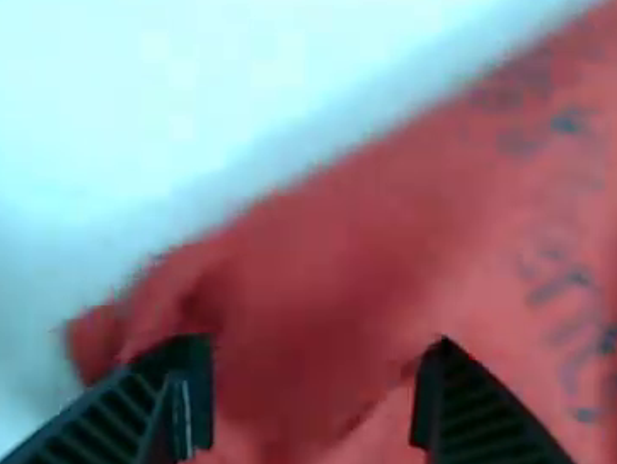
how about the shirt at (x=525, y=236), is it farther than 5.7 centimeters from the camera
Yes
camera to the point at (x=147, y=34) distance pls
Tell me briefly.
Depth: 10.4 centimeters.
Estimate how far from the lens the point at (x=273, y=193) is. Tell me briefly.
About 12.0 centimeters.
Say which is nearer to the lens: the point at (x=225, y=333) or the point at (x=276, y=31). Tell me briefly.
I'd say the point at (x=276, y=31).
depth check: the point at (x=466, y=164) beyond the point at (x=312, y=463)?
No
does the point at (x=512, y=123) exceed 20 centimeters in distance from the camera
No
